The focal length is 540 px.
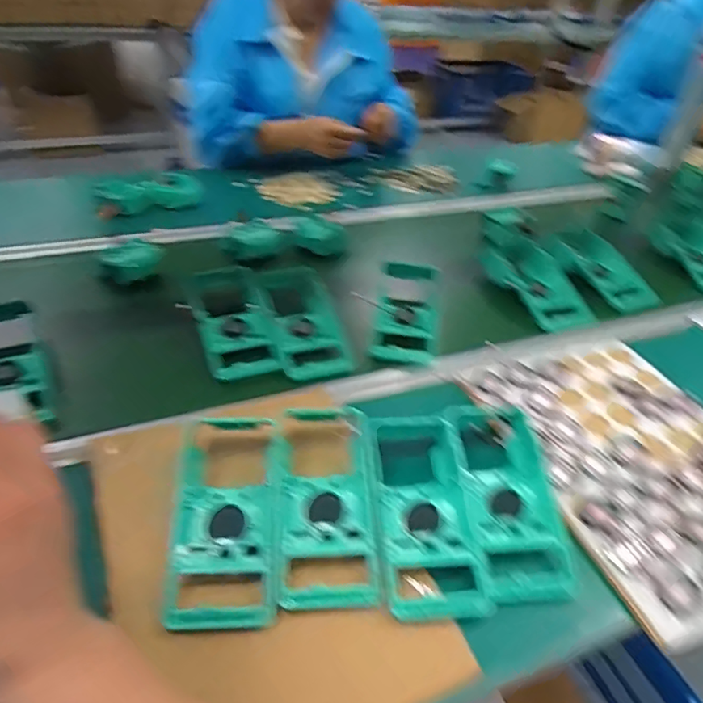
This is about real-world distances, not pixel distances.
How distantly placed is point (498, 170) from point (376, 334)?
67.8 centimetres

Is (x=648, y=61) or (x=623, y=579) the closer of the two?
(x=623, y=579)

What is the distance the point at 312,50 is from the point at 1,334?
0.950 metres

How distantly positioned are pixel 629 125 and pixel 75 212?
1.539 metres

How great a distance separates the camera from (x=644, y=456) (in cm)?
55.6

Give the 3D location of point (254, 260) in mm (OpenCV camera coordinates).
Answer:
(-156, -145, 868)

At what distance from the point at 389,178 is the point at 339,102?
8.16 inches

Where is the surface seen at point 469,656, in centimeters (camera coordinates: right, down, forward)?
(8.7, 22.5, 40.0)

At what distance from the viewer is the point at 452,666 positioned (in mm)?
397

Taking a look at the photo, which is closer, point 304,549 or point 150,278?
point 304,549

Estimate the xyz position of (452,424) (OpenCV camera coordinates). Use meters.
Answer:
(0.097, 0.070, 0.522)

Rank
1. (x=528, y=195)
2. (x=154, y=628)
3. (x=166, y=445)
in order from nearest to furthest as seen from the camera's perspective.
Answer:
1. (x=154, y=628)
2. (x=166, y=445)
3. (x=528, y=195)

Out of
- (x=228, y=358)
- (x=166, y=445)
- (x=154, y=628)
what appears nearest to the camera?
(x=154, y=628)

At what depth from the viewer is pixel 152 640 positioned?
1.307 ft

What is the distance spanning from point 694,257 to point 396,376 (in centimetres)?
62.6

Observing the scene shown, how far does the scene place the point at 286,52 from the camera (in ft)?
4.044

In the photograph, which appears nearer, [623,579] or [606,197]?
[623,579]

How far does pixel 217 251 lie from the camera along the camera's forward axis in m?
0.891

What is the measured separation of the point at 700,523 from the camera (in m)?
0.495

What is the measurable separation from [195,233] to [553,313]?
23.66 inches

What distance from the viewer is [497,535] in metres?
0.468

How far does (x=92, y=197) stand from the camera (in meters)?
1.016

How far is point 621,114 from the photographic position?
63.34 inches
